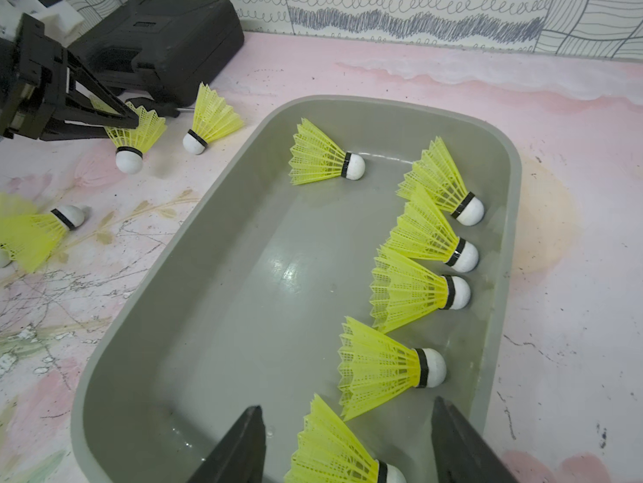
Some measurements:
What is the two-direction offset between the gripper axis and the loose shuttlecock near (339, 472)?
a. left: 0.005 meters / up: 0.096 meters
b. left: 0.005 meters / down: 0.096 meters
b
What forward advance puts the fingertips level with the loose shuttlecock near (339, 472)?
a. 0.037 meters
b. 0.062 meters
a
